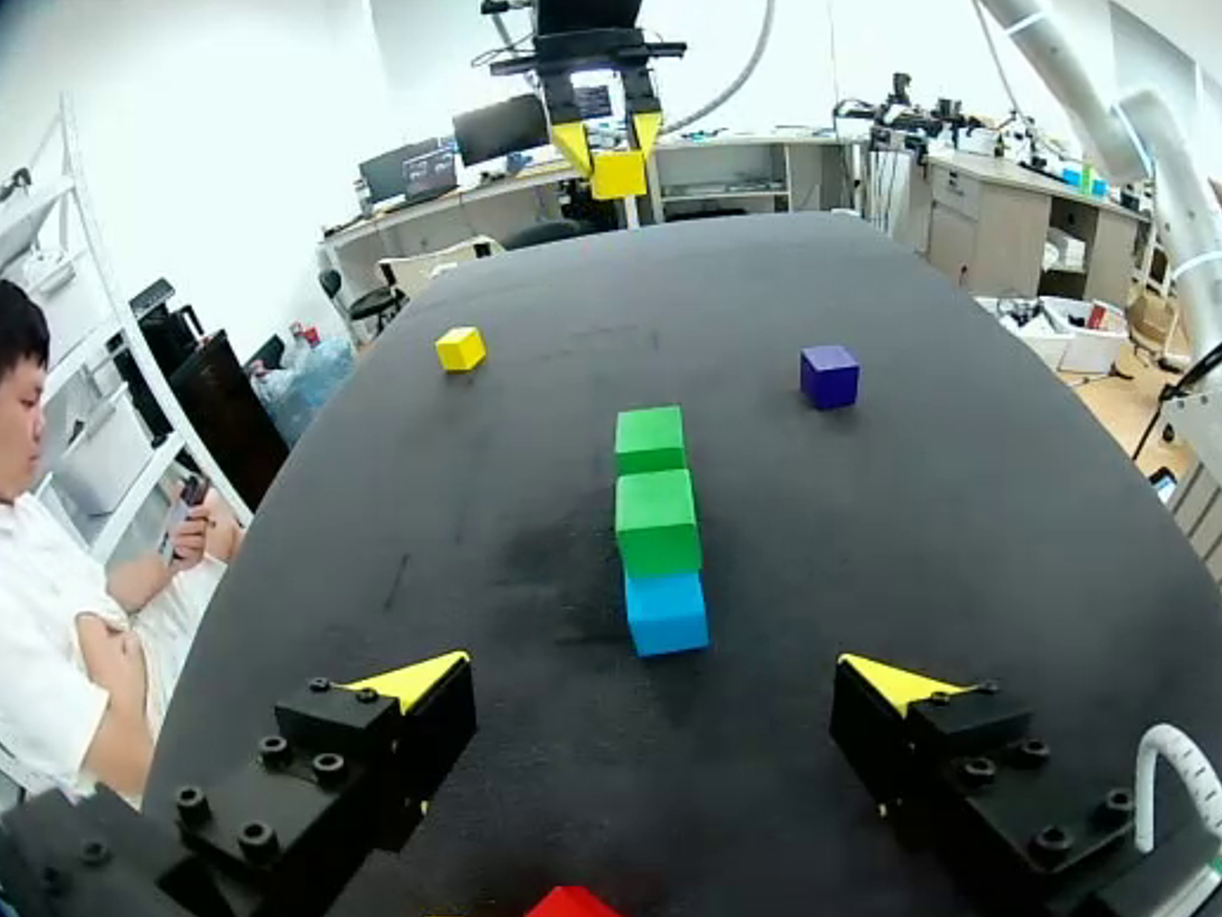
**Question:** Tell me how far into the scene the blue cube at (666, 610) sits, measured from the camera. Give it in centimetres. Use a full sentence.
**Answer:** In this image, the depth of the blue cube at (666, 610) is roughly 19.0 centimetres.

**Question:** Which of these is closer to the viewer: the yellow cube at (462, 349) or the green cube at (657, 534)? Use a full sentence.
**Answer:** Between the yellow cube at (462, 349) and the green cube at (657, 534), the one that comes first in depth is the green cube.

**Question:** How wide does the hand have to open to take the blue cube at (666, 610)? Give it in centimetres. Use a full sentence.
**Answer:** A gripper closing on the blue cube at (666, 610) needs an opening of about 3.0 centimetres.

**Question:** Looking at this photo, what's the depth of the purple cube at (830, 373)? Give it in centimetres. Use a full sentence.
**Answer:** The purple cube at (830, 373) has a depth from the camera of 29.7 centimetres.

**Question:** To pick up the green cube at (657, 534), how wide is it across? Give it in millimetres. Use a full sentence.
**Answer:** The green cube at (657, 534) measures 29 millimetres across.

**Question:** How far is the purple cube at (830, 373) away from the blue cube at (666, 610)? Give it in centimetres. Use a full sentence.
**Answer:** The straight-line distance between the purple cube at (830, 373) and the blue cube at (666, 610) is 19.2 centimetres.

